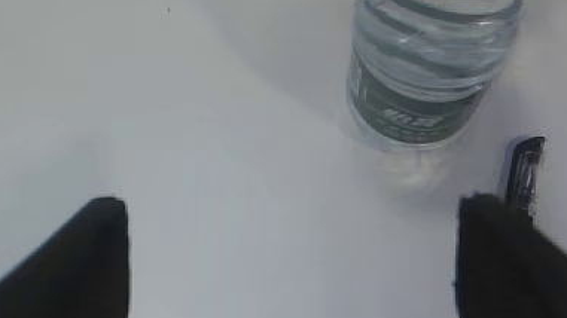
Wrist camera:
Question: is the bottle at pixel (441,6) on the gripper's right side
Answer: yes

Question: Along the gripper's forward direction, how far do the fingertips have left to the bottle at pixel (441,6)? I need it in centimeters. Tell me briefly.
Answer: Looks like 12.0 cm.

